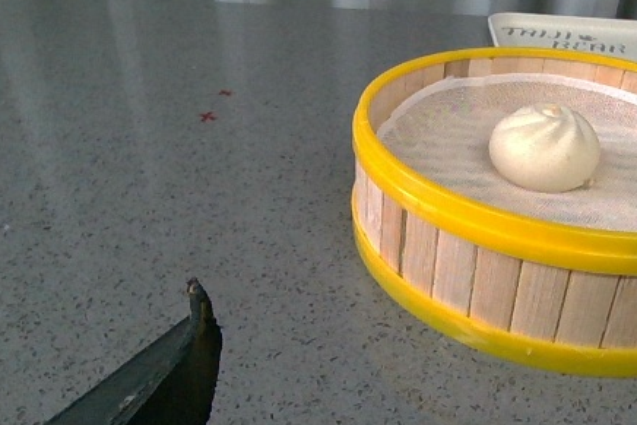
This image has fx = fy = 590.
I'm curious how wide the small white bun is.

Around 56 mm

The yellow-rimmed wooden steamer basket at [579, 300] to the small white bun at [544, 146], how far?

Around 98 mm

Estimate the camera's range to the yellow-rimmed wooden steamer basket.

Around 214 mm

